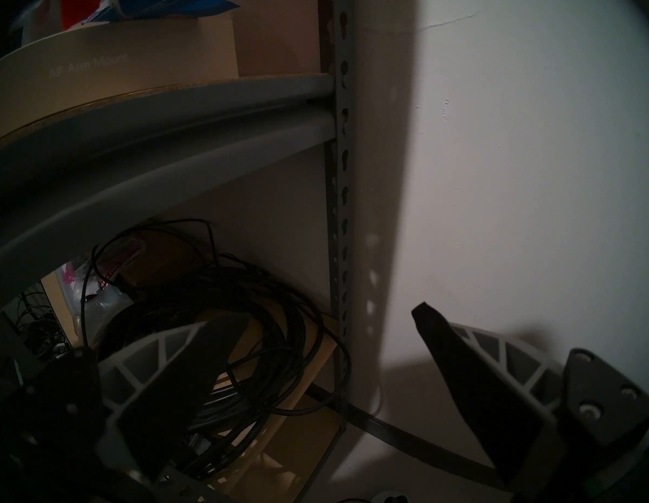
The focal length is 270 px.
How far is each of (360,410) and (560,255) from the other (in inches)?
22.48

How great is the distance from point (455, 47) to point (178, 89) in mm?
210

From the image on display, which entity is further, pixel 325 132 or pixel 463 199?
pixel 463 199

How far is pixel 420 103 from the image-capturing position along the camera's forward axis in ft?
0.739

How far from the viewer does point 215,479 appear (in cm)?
25.6

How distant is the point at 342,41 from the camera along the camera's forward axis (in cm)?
19.7

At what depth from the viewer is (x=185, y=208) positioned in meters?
0.564

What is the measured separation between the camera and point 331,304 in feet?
1.333

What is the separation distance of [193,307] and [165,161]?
0.376 metres

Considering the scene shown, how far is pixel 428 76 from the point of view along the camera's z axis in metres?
0.209

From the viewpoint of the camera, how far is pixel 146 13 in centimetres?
10.9

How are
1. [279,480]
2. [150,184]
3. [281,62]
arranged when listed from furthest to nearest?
[279,480] > [281,62] > [150,184]

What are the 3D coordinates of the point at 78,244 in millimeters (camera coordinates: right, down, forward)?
(-100, -3, 93)

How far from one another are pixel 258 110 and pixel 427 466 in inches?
31.07

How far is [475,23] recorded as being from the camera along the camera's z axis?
16.7 centimetres

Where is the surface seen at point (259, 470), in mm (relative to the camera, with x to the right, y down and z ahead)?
(-148, 490, 528)

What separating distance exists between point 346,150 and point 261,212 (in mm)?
216

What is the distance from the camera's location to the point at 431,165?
0.249 metres

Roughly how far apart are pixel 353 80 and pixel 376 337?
0.371 meters

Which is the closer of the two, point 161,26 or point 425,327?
point 425,327

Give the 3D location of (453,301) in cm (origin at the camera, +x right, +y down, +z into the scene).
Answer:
(15.9, 6.1, 31.6)

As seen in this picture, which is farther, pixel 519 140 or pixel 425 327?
pixel 519 140

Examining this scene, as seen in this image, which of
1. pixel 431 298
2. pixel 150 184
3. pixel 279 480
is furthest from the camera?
pixel 279 480
